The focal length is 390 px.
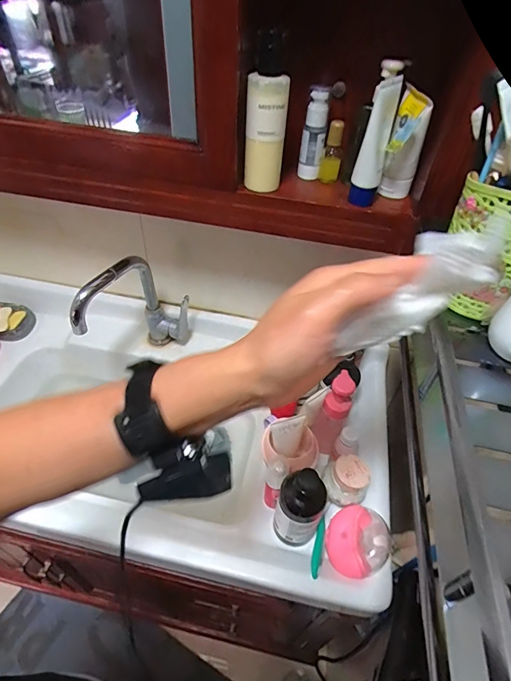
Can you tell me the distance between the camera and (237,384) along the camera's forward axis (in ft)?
0.830

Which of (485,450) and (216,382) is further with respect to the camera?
(485,450)

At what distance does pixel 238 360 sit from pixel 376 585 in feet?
1.622

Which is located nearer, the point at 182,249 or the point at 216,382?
the point at 216,382

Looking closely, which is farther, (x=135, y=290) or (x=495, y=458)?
(x=135, y=290)

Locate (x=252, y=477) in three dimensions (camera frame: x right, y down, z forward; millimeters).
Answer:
(-6, 262, 749)

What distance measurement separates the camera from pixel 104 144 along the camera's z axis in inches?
20.76

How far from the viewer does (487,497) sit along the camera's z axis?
11.66 inches

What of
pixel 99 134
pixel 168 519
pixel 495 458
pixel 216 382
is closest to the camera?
pixel 216 382

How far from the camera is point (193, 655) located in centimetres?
110.8

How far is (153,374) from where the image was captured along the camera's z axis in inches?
10.65

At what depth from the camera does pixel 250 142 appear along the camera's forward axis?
0.527 meters

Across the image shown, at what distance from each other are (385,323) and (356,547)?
0.468 metres

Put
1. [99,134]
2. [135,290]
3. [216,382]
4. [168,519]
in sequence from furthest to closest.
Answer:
[135,290]
[168,519]
[99,134]
[216,382]

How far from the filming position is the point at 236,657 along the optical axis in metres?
1.133

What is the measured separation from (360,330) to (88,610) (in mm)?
1372

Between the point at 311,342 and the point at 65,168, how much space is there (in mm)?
504

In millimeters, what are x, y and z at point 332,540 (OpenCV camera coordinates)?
(119, 310, 609)

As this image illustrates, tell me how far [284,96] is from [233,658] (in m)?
1.382

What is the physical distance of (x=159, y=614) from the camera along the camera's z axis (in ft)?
3.278

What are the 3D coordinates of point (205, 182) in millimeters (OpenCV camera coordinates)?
(-69, -219, 545)

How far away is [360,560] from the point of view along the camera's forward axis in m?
0.579

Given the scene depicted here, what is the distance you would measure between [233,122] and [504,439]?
465 mm
